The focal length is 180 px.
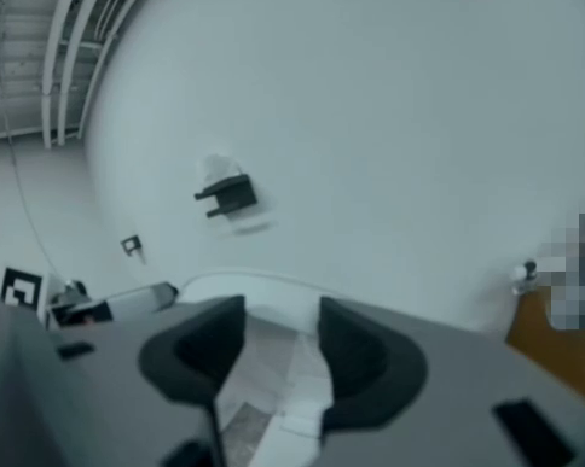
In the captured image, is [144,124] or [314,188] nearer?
[314,188]

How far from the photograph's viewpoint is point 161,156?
2.179 ft

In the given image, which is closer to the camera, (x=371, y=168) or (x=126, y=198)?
(x=371, y=168)

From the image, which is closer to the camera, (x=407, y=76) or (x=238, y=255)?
(x=407, y=76)

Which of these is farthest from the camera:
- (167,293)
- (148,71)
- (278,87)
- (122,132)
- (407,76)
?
(122,132)

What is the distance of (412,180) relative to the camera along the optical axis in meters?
0.36

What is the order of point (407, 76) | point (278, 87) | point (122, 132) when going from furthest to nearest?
point (122, 132) → point (278, 87) → point (407, 76)

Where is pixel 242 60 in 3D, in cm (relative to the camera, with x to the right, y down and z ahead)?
(-14.3, -50.7, 38.2)

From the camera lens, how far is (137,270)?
137.2 centimetres

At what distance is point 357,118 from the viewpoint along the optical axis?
357mm

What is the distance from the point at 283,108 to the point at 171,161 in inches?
22.06

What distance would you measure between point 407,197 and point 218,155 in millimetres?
534

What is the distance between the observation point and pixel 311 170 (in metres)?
0.45

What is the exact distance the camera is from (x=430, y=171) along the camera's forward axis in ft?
1.12

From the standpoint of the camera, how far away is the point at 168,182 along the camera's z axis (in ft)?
2.30

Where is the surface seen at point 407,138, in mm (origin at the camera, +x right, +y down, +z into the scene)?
(260, -203, 333)

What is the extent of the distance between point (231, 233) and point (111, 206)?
1554 mm

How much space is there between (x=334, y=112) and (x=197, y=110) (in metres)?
0.48

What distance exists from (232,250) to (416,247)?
0.60 m

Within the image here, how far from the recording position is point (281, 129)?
1.419 feet

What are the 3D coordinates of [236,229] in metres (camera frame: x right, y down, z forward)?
(-0.200, -0.011, 0.628)

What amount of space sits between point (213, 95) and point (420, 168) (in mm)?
638

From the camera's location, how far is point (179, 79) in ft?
1.56
